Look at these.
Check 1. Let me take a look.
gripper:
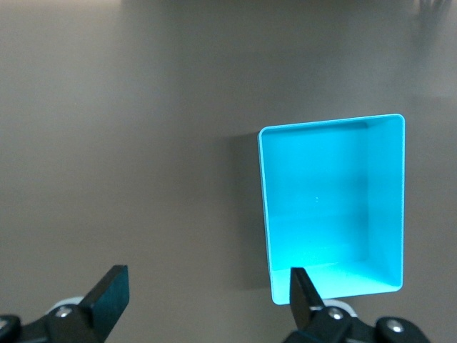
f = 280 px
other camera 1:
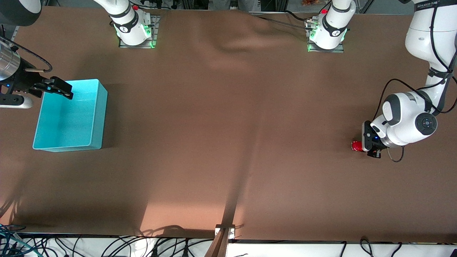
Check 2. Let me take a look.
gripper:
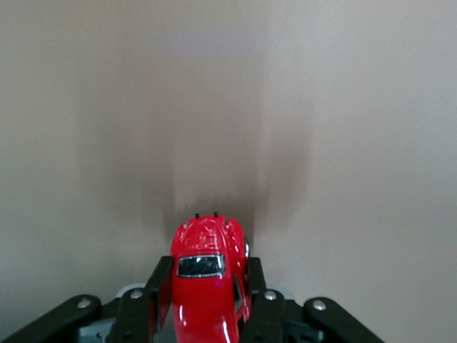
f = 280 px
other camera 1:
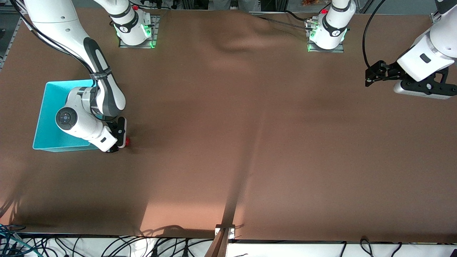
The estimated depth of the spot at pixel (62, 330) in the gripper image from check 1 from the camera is 4 inches.
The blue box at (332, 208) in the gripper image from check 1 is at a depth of 22 inches.
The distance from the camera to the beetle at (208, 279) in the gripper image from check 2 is 5 inches.
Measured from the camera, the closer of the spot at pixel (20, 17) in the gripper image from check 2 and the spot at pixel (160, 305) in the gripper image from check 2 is the spot at pixel (160, 305) in the gripper image from check 2.
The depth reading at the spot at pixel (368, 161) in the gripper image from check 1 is 21 inches.
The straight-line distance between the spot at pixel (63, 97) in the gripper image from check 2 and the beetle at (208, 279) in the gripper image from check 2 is 5 inches.
